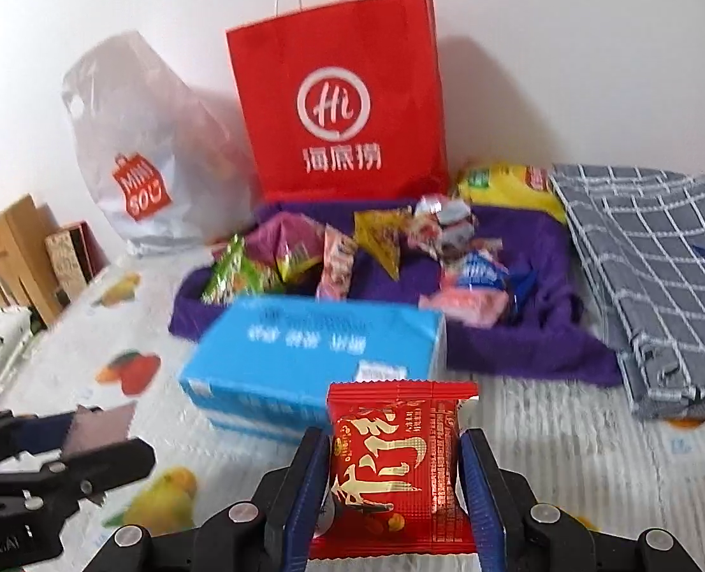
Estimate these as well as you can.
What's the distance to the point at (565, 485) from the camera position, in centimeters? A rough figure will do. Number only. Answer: 18
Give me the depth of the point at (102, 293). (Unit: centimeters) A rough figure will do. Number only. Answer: 47
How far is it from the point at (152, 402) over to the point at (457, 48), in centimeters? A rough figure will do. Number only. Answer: 52
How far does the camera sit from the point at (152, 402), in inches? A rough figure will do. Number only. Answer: 11
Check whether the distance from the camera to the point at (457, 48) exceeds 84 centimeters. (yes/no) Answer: No
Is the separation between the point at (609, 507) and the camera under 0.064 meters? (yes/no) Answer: No
